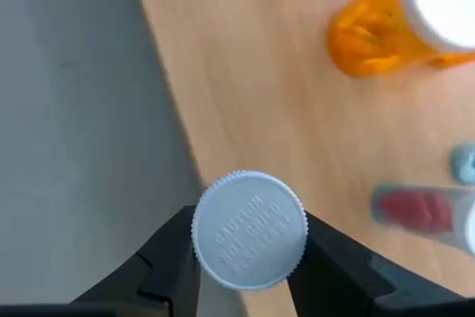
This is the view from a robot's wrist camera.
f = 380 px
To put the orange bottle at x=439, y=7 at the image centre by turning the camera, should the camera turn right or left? Right.
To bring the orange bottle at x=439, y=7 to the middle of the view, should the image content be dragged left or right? Left.
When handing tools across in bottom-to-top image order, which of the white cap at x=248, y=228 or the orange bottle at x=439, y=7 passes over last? The orange bottle.
